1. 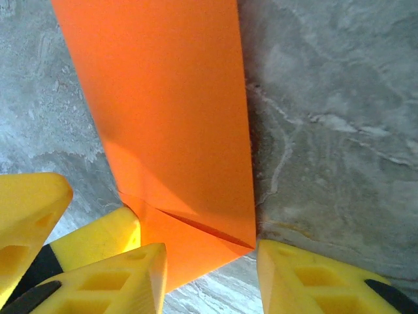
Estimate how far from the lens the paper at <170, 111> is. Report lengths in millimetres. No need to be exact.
Approximately 93 millimetres.
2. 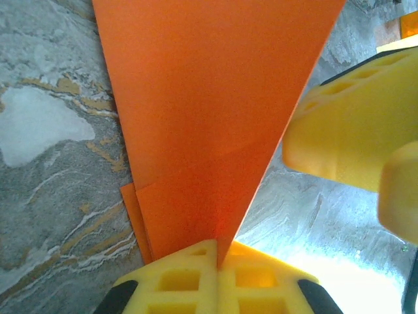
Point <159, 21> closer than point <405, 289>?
yes
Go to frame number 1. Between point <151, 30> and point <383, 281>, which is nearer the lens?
The closer one is point <383, 281>.
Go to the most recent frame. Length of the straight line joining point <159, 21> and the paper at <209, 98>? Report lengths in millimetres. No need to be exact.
Estimated: 29 millimetres.
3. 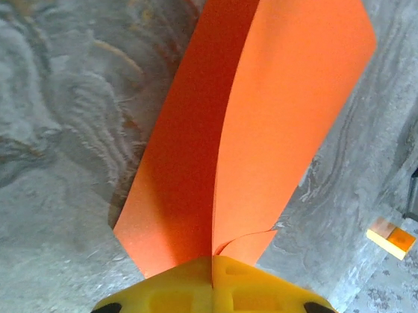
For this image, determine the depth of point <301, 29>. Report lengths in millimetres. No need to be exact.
Roughly 98 millimetres from the viewpoint.
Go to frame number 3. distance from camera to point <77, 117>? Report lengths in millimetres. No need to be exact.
Close to 68 millimetres.
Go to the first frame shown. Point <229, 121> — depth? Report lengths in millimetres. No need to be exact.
That's 80 millimetres.
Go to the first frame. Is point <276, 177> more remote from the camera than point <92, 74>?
no
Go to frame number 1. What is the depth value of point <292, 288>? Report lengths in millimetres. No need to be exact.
It's roughly 60 millimetres from the lens.
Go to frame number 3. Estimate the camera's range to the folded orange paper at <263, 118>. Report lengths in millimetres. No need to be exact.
Its depth is about 107 millimetres.
